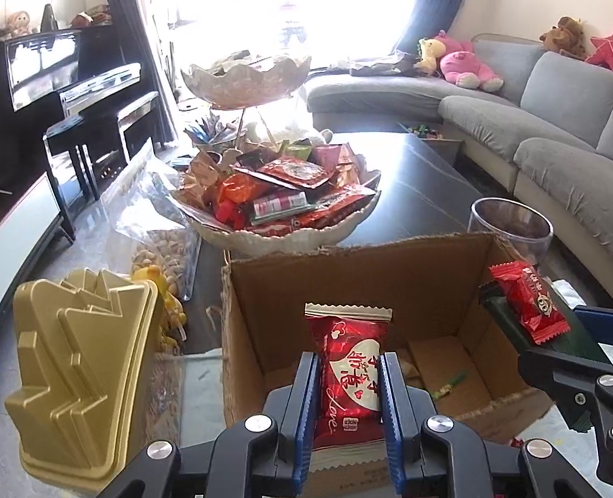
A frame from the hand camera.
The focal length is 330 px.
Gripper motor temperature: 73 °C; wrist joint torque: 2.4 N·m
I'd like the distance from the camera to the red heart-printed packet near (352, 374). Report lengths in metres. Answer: 0.105 m
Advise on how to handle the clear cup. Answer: Grip it gently around its sides and keep it upright, as it may be breakable.
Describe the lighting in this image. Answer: Bright window backlight, overexposed at the top
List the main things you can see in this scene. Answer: There is a cardboard box, a red packet in a gripper, a bowl of wrapped snacks, a gold-coloured container, a clear cup, a grey sofa with plush toys and a piano.
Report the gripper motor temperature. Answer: 73 °C
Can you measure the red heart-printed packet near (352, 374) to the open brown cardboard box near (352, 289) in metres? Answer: 0.163 m
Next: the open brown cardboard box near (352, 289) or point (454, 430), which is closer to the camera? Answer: point (454, 430)
